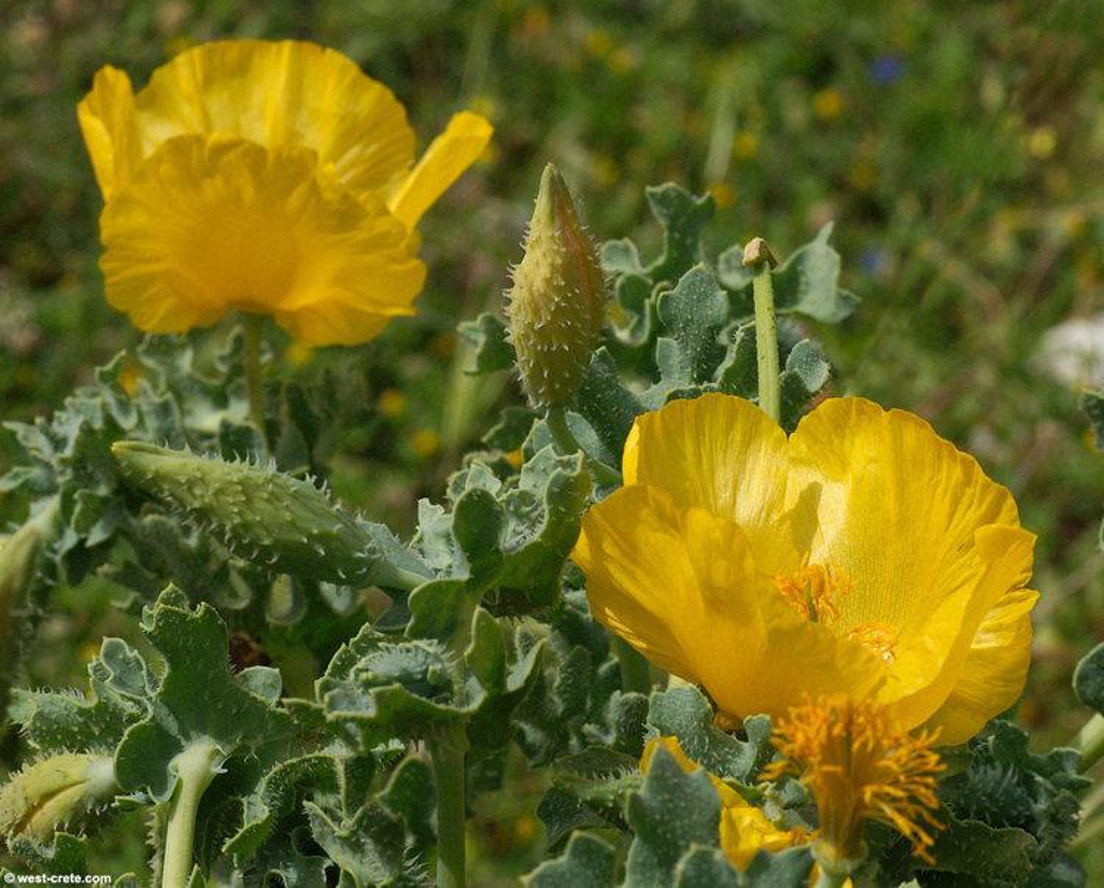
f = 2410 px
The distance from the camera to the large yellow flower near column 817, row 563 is 0.40 m.
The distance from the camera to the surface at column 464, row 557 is 0.39 m.
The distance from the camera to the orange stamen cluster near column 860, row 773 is 0.35 m.
